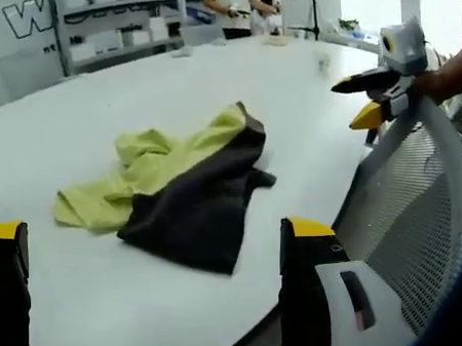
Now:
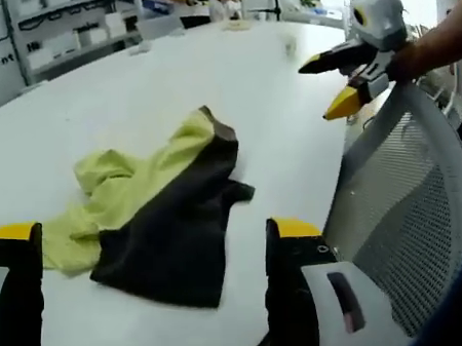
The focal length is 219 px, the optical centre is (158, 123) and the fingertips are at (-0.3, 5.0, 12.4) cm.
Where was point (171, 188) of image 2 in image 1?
[202, 166]
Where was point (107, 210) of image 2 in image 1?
[140, 180]
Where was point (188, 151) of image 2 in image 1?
[221, 136]
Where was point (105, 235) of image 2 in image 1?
[138, 199]
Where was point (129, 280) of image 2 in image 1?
[152, 242]
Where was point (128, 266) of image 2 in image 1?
[154, 228]
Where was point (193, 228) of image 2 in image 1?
[217, 201]
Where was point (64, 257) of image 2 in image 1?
[95, 216]
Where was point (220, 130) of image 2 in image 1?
[251, 122]
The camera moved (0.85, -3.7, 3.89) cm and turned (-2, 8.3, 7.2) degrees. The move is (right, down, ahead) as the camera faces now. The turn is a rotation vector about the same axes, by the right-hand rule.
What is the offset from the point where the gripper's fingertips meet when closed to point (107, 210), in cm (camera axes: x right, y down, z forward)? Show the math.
Match in image 1: (140, 180)
Lens distortion: too large to triangulate
Estimated depth ≈ 25.3 cm
Right of the camera ≈ -6.5 cm
Down from the camera ≈ 10.9 cm
Offset = (right, down, depth) − fingertips = (-6.5, 10.9, 25.3) − (-0.3, 5.0, 12.4) = (-6.2, 5.9, 12.9) cm
Between the fingers? no
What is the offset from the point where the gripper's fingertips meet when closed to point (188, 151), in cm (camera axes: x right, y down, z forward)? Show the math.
Match in image 1: (221, 136)
Lens distortion: small
Without the rotation = (221, 136) rotated by (2, -8.3, -7.2) degrees = (188, 122)
Shift in y = 122 − 151 = -29 px
Pixels from centre = 122 − 123 = -1 px
Depth = (focal length × move down − pixels from centre × move ahead) ÷ shift = (219 × (-3.7) − (-1) × 3.89) ÷ (-29) = (-810.3 − (-3.89)) ÷ (-29) = -806.41 ÷ (-29) = 27.8 cm
Right of the camera = (x − centre x) × depth ÷ focal length = (188 − 158) × 27.8 ÷ 219 = 3.8 cm
Down from the camera = (y − centre y) × depth ÷ focal length = (151 − 123) × 27.8 ÷ 219 = 3.6 cm
Offset = (right, down, depth) − fingertips = (3.8, 3.6, 27.8) − (-0.3, 5.0, 12.4) = (4.1, -1.4, 15.4) cm
Between the fingers? no
